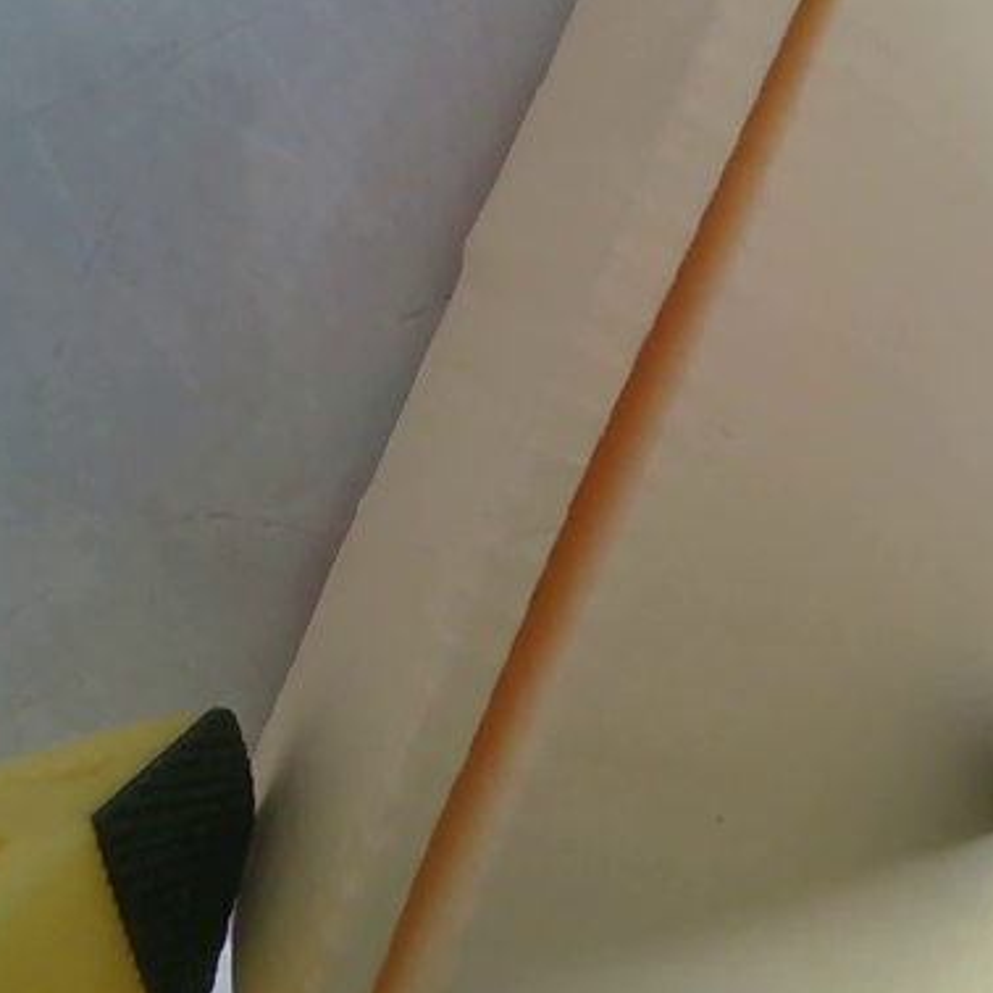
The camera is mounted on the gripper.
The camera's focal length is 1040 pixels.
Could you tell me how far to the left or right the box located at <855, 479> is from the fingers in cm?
1.8 cm right
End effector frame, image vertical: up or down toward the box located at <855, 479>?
up
